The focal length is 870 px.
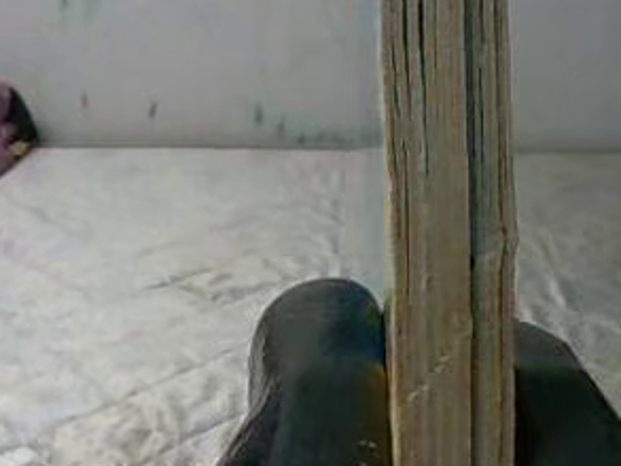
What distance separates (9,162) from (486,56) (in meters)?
1.495

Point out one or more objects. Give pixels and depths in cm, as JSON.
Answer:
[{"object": "book", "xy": [446, 267], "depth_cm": 6.4}]

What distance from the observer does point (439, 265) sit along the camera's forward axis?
64 mm

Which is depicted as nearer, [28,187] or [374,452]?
[374,452]

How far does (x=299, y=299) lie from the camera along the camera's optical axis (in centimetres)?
9.7

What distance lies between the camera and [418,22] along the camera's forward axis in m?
0.067

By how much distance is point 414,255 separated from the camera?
0.065m

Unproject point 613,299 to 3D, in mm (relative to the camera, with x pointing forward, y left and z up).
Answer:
(1017, -364, -80)

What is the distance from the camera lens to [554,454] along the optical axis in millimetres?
65

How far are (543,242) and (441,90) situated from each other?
114.8 centimetres

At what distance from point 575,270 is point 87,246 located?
64.3 centimetres

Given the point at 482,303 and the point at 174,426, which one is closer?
the point at 482,303

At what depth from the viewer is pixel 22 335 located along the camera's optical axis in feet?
3.135

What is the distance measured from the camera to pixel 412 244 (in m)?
0.065

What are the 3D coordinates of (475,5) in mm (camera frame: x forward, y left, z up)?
(67, -13, 17)

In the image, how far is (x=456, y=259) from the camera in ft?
0.211

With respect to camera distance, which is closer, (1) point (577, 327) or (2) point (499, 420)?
(2) point (499, 420)

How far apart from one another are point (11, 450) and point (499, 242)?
782mm
